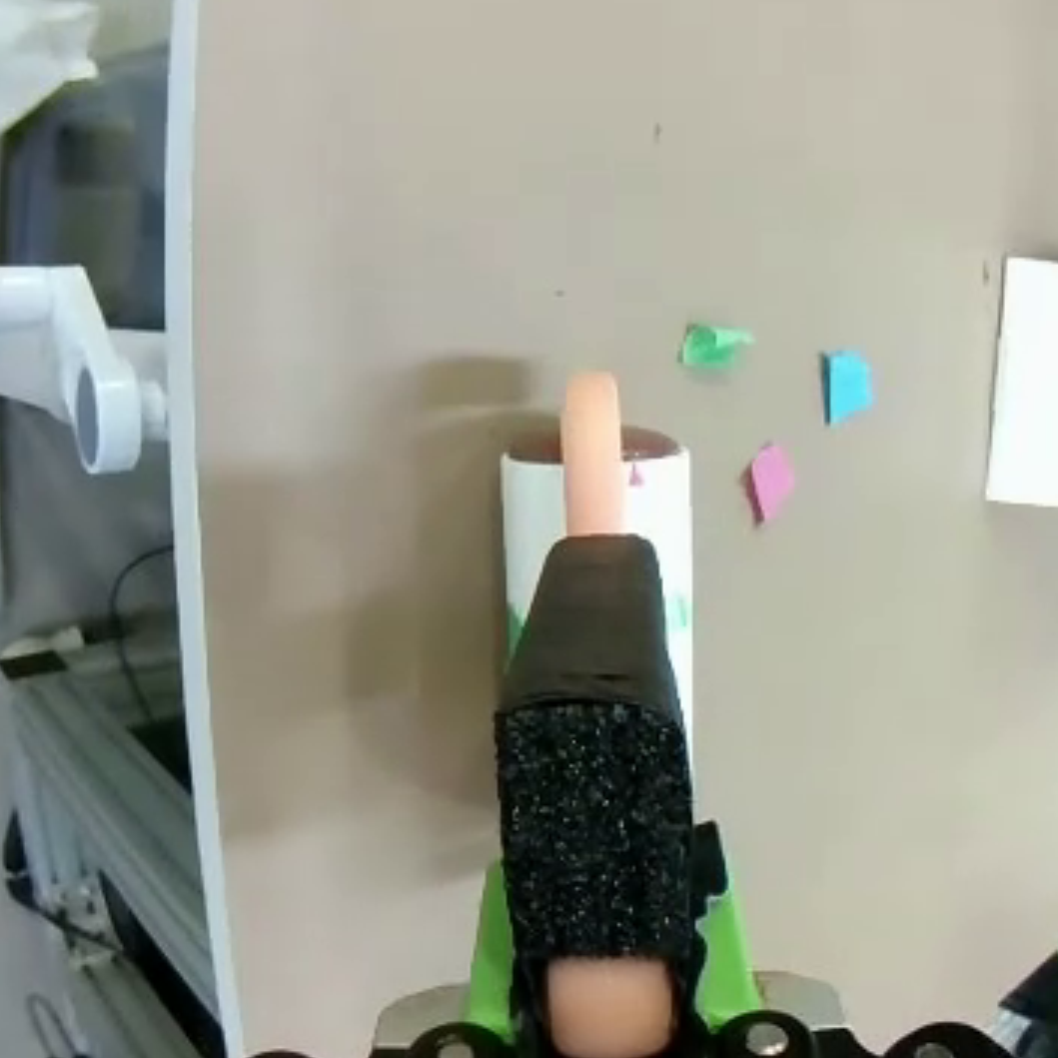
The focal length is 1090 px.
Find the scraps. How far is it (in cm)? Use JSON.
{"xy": [774, 478], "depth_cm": 33.8}
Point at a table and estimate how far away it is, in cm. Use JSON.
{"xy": [463, 136], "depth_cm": 24.3}
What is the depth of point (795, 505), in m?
0.349
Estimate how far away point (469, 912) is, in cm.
29.8
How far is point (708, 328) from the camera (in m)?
0.300
